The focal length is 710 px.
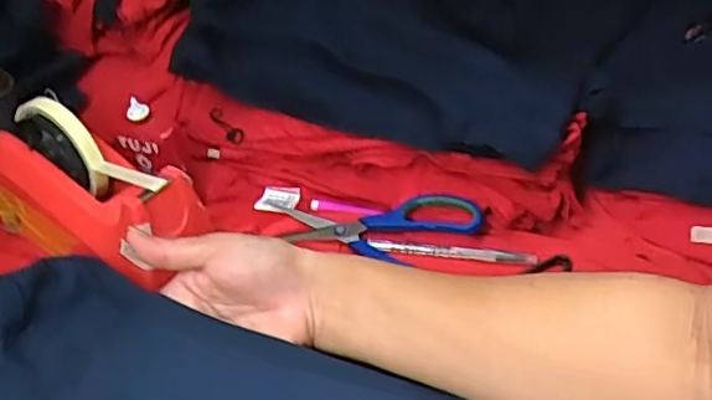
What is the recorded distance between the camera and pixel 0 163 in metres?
0.548

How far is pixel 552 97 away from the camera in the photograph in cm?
55.4

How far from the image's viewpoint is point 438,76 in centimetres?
56.0

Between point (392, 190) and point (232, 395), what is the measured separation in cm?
26.2

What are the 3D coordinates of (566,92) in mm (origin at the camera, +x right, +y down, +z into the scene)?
(168, -86, 568)

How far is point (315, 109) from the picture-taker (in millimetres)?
611

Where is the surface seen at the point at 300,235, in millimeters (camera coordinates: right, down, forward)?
(-45, 29, 581)

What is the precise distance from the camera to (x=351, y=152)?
60.1 cm

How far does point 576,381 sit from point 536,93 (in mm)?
263

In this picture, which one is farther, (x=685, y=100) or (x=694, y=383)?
(x=685, y=100)

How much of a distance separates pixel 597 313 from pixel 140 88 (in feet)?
1.551

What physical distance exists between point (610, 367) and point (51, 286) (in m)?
0.344

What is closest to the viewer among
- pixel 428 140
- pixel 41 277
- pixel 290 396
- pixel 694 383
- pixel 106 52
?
pixel 694 383

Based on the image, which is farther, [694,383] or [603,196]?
[603,196]

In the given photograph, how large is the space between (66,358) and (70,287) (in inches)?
2.69

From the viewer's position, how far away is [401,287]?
399mm

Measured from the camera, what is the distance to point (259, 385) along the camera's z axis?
37.7 cm

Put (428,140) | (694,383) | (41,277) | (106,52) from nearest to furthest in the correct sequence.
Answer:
(694,383) < (41,277) < (428,140) < (106,52)

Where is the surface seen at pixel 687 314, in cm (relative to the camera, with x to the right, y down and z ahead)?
(15.7, 5.4, 33.7)

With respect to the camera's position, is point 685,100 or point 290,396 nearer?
point 290,396

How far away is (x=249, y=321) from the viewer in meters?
0.418

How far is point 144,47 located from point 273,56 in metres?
0.131

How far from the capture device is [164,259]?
41.1cm
